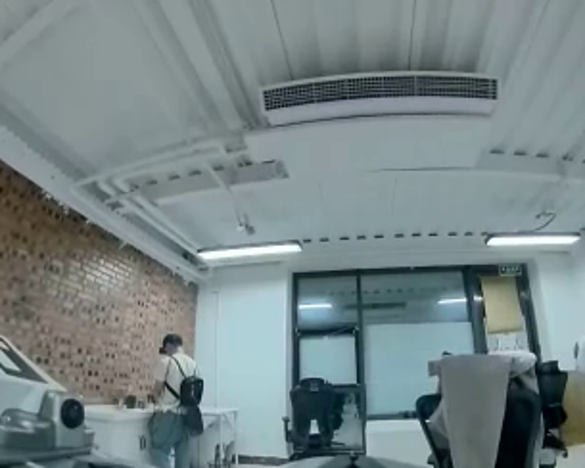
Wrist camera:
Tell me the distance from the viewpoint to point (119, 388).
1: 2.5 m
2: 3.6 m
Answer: 1
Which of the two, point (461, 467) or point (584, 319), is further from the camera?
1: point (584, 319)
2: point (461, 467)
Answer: 1
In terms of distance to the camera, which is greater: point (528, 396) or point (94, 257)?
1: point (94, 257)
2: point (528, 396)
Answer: 1
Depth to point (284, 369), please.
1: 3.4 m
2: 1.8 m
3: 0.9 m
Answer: 1
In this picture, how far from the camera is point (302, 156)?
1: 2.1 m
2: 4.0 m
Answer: 1
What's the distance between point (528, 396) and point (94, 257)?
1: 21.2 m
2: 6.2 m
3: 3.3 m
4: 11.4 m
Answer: 3
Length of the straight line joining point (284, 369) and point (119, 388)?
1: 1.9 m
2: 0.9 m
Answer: 1
